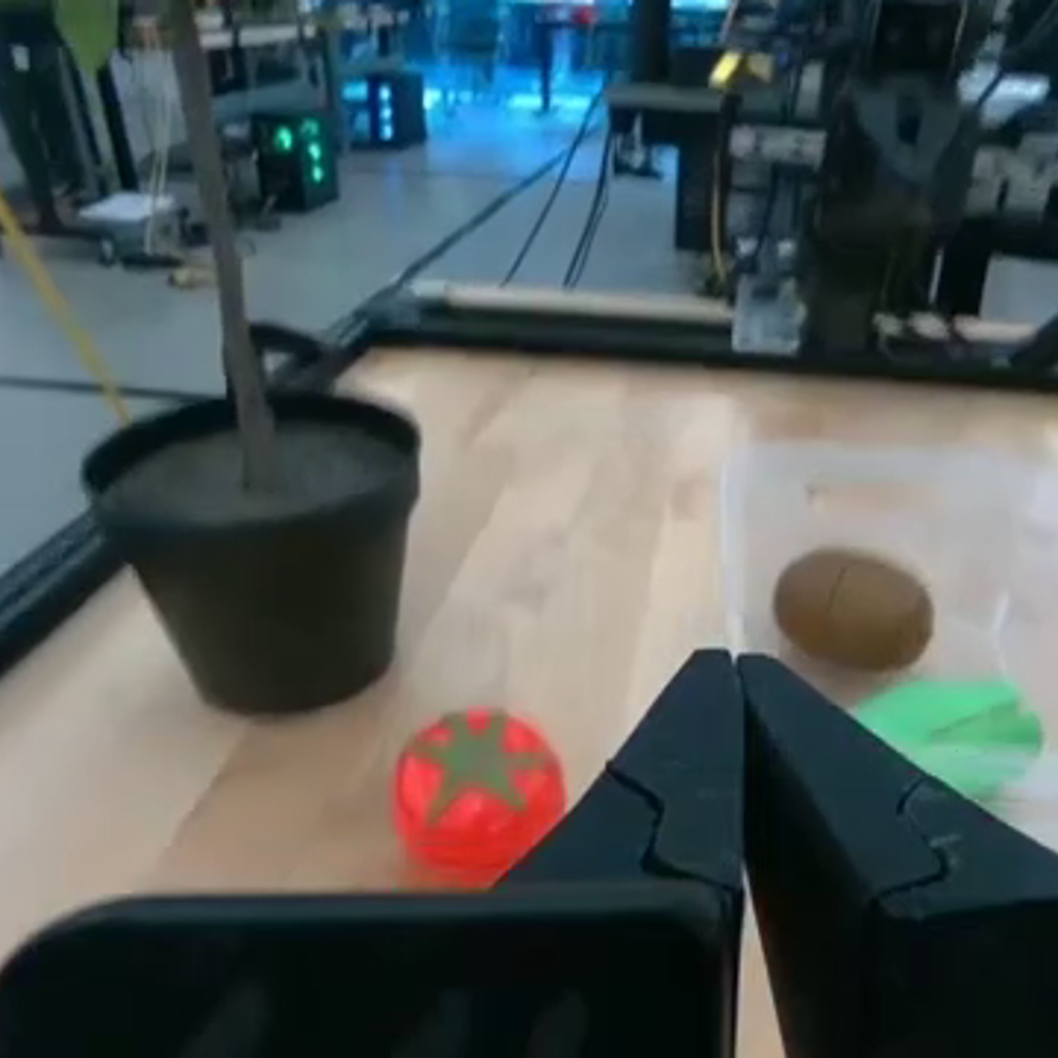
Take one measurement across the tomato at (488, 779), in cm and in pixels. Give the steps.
Actual size ≈ 5.3 cm
Opposite edges: (403, 844), (544, 738)
Size in pixels = √((544 - 403)² + (844 - 738)²) = 176 px
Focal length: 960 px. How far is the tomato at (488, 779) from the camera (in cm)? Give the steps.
Depth = focal length × actual size / size in pixels = 960 × 5.3 / 176 = 28.9 cm
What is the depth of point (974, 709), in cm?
32.0
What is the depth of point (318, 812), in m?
0.331
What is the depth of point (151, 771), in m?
0.344
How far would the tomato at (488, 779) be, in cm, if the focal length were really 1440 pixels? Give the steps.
Depth = focal length × actual size / size in pixels = 1440 × 5.3 / 176 = 43.4 cm
